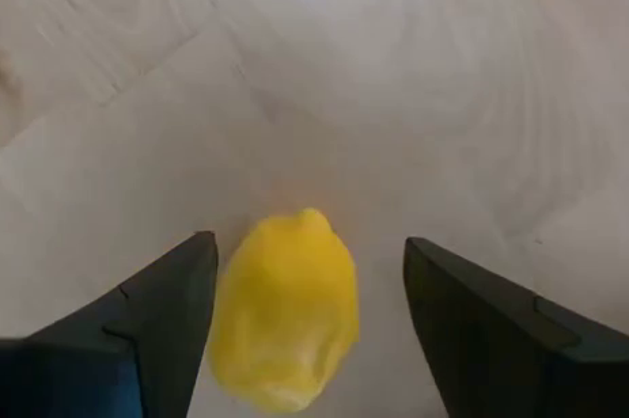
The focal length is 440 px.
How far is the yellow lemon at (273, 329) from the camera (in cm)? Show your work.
True span: about 5.6 cm
Endpoints: (231, 393), (337, 235)
Span in pixels = sqrt((337 - 231)^2 + (393 - 235)^2) = 190 px
Depth = focal length * true span / span in pixels = 440 * 5.6 / 190 = 13.0 cm
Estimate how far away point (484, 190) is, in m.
0.155
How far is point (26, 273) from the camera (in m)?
0.167
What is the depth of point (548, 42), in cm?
14.3
